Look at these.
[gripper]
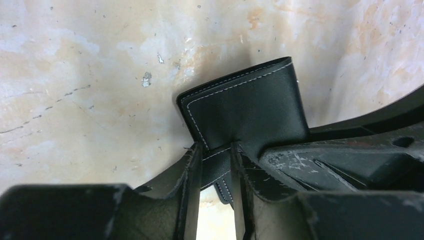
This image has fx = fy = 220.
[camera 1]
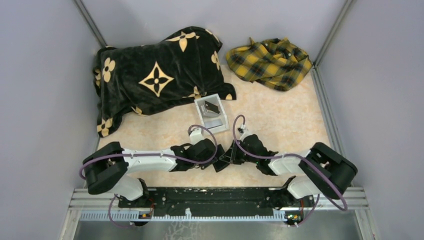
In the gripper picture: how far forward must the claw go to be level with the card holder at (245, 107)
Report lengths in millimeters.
12mm

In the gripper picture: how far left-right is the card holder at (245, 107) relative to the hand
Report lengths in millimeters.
Right by 19mm

